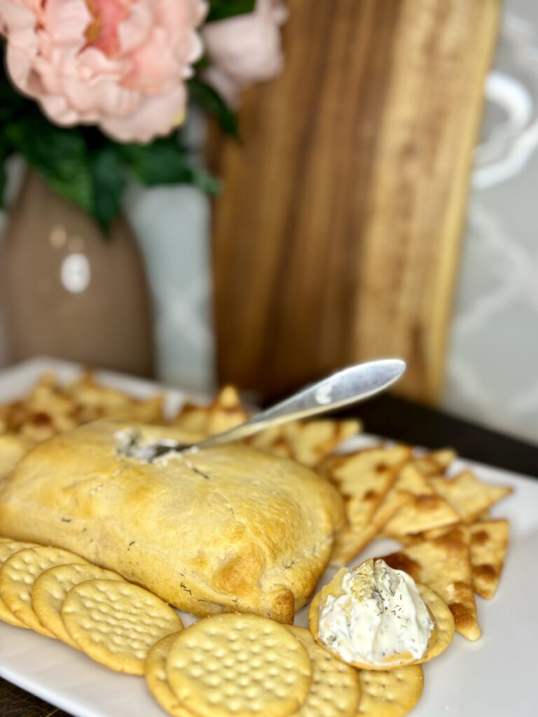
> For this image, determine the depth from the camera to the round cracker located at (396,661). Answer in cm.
approximately 44.3 cm
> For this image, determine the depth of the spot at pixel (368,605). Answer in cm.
approximately 45.2 cm
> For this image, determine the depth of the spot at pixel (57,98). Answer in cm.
approximately 56.3 cm
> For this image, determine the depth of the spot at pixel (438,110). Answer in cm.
approximately 65.8 cm
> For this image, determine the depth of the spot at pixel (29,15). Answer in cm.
approximately 53.7 cm
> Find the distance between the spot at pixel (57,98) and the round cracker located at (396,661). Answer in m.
approximately 0.308 m
